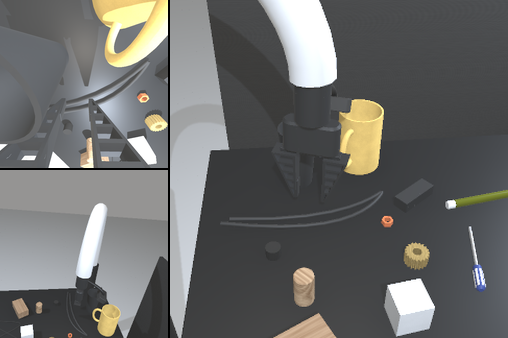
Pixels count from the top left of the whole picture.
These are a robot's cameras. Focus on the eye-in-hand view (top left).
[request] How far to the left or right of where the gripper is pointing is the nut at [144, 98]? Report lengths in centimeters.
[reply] right 13.3 centimeters
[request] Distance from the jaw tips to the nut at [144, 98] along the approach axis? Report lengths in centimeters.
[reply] about 2.1 centimeters
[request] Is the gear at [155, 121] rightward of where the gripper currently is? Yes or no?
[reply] yes
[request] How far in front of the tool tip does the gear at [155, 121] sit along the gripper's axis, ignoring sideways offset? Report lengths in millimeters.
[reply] about 8 millimeters
